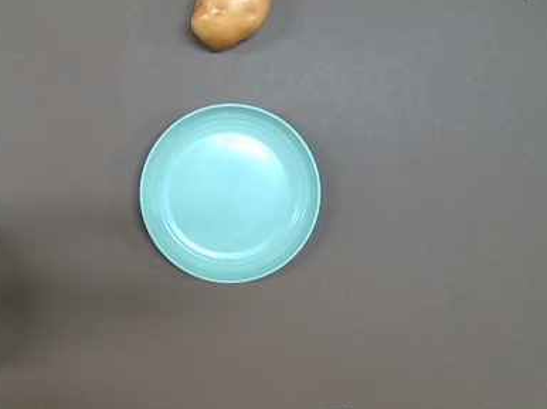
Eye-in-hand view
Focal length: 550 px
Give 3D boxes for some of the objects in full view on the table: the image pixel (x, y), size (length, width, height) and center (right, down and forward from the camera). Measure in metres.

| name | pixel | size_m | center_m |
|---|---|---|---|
| turquoise plate | [230, 193] | [0.194, 0.193, 0.019] | [-0.049, -0.011, 0.615] |

